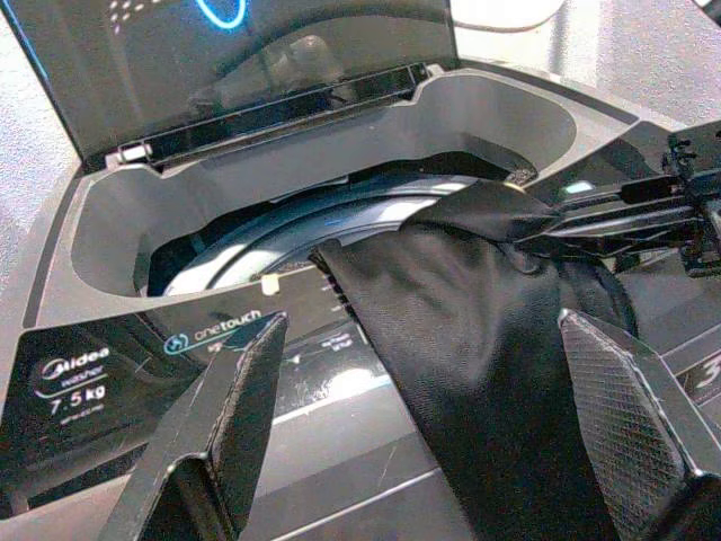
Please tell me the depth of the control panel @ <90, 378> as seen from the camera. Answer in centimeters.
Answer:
The control panel @ <90, 378> sits about 21.4cm away.
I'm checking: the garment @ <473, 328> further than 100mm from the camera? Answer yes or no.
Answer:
yes
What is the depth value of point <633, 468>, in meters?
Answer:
0.075m, roughly.
